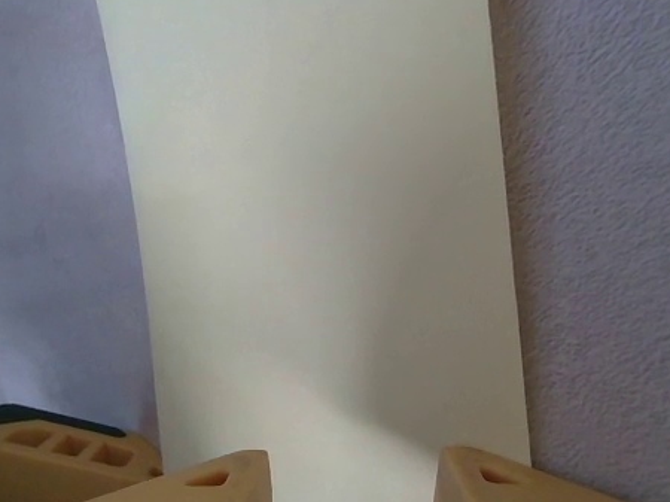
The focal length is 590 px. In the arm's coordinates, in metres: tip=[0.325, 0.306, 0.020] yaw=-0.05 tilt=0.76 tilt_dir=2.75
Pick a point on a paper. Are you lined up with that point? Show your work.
Paper: pixel (313, 178)
Where the gripper would land if lowered vertically: (393, 452)
Error right in the image ≈ -0.016 m
Error up in the image ≈ 0.045 m
Image right, in the arm's axes = (cos(yaw), sin(yaw)) = (cos(-0.05), sin(-0.05)) = (0.999, -0.050)
Image up, in the arm's axes = (-sin(yaw), cos(yaw)) = (0.050, 0.999)
Move = error right × image right + error up × image up = -0.016 × (0.999, -0.050) + 0.045 × (0.050, 0.999) = (-0.014, 0.046) m
New position = tip + move = (0.325, 0.306) + (-0.014, 0.046) = (0.311, 0.352) m
Distance to move = √((-0.014)² + 0.046²) = 0.048 m
Lined up (within 0.02 m)? 0.048 ≥ 0.02, so no
